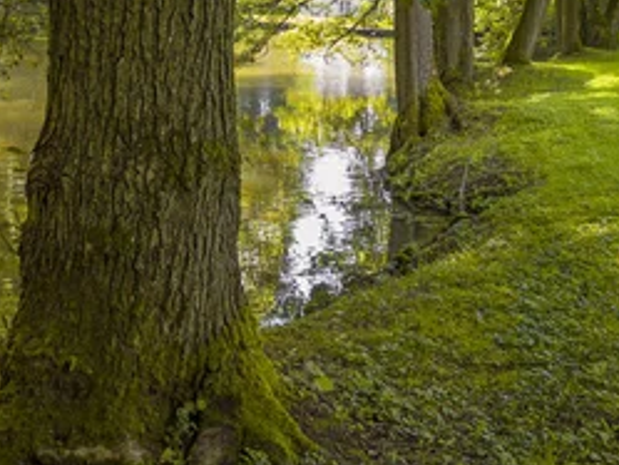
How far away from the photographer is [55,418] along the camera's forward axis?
3.73 m

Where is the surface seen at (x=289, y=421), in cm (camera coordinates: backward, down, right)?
(-418, 83, -9)

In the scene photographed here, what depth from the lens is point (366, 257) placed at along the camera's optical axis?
401 inches

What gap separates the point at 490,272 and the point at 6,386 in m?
4.60

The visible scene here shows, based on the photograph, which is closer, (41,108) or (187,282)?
(187,282)

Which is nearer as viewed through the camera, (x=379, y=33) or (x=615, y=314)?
(x=615, y=314)

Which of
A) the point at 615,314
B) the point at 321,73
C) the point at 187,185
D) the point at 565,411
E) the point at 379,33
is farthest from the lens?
the point at 321,73

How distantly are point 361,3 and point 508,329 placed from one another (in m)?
11.6

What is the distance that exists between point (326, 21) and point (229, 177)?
508 inches

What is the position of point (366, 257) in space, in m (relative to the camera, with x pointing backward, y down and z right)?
(-10.17, 0.26, 0.63)

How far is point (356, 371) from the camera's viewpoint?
17.1 feet

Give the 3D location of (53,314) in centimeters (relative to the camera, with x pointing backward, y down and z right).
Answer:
(-375, 32, -102)

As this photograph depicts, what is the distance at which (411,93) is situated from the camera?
45.8 ft

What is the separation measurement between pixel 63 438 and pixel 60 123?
124 centimetres

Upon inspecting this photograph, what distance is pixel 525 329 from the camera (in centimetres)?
627

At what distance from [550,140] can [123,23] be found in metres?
9.68

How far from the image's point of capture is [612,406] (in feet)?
17.2

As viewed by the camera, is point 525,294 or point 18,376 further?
point 525,294

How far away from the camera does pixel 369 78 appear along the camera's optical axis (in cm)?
3154

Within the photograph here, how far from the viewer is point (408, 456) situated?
441 cm

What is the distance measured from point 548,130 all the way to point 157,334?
10.1 metres

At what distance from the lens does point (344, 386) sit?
4.94 metres

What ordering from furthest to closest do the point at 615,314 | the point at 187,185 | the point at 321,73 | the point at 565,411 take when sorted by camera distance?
the point at 321,73 > the point at 615,314 > the point at 565,411 > the point at 187,185
